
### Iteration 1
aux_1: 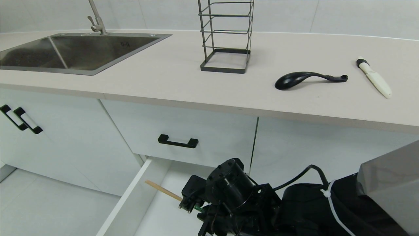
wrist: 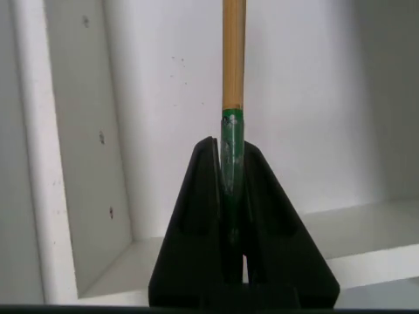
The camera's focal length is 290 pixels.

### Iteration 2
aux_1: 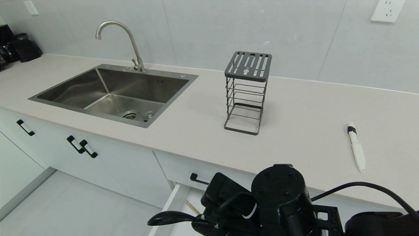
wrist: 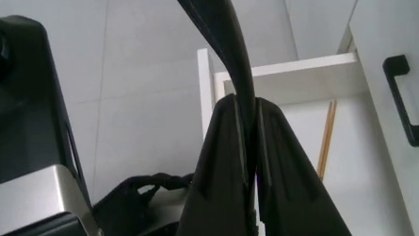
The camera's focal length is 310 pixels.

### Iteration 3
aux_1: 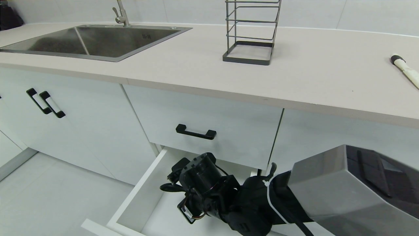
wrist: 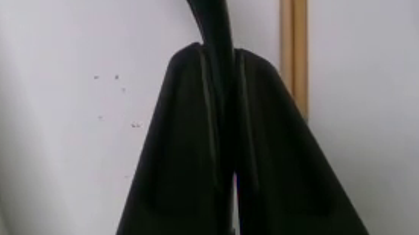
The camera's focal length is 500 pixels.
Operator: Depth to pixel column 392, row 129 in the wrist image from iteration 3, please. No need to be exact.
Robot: 0.26 m.
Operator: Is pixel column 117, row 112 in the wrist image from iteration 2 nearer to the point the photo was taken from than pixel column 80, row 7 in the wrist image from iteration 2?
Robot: Yes.
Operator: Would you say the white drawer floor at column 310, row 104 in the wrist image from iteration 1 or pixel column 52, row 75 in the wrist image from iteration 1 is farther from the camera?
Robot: The white drawer floor at column 310, row 104 in the wrist image from iteration 1.
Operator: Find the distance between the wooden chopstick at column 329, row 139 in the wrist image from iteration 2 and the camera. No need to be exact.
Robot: 0.59 m.
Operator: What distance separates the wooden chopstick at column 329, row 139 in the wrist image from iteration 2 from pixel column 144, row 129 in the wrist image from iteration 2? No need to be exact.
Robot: 0.71 m.
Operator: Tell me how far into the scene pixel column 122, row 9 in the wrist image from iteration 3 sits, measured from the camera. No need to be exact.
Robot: 0.25 m.
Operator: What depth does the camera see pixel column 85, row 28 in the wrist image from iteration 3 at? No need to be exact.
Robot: 0.25 m.
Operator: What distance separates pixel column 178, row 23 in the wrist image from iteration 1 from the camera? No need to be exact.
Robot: 0.31 m.
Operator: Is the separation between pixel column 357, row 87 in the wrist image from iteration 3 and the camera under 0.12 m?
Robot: No.
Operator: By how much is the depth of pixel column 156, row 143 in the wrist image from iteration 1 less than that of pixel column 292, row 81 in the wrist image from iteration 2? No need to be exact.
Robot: 0.24 m.
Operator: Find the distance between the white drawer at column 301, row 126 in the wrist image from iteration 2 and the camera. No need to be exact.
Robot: 0.61 m.
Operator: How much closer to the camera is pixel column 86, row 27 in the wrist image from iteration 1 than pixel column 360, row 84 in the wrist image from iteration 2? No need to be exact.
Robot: 0.31 m.
